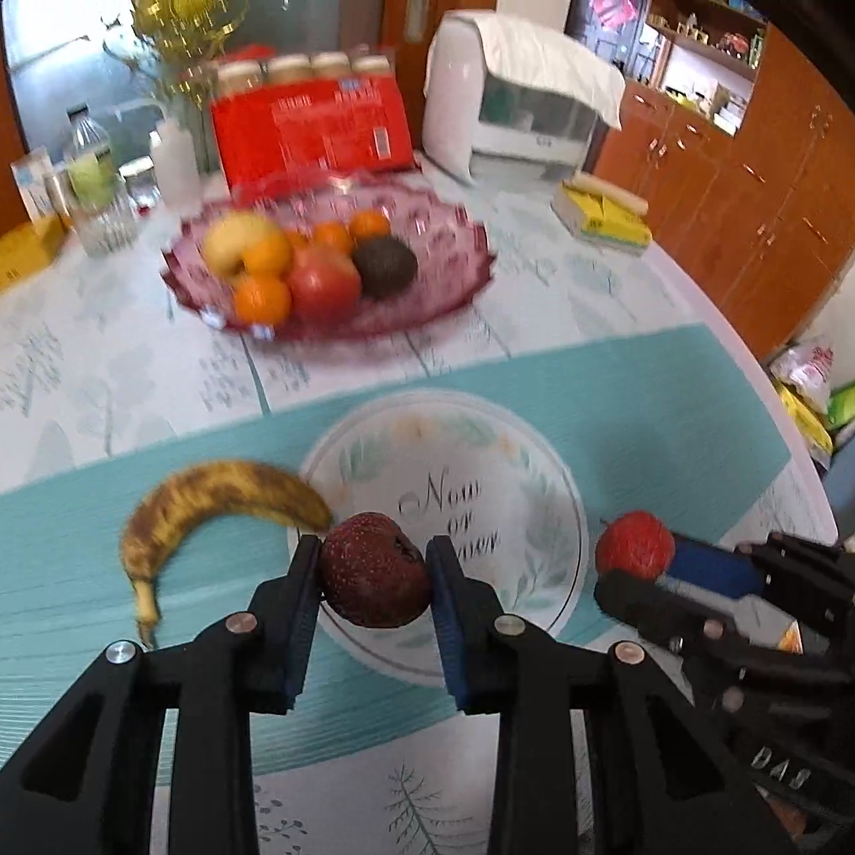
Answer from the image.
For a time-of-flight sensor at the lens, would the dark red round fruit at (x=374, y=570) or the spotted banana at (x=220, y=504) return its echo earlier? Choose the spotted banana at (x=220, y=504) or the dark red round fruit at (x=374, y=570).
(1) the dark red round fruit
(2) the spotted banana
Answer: (1) the dark red round fruit
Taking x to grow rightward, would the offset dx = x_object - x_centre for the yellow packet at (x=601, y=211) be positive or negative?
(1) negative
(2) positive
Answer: (2) positive
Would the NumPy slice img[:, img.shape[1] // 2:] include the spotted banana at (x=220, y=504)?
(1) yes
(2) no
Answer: (2) no
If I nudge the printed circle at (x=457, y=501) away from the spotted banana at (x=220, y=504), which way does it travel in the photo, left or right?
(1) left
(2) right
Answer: (2) right
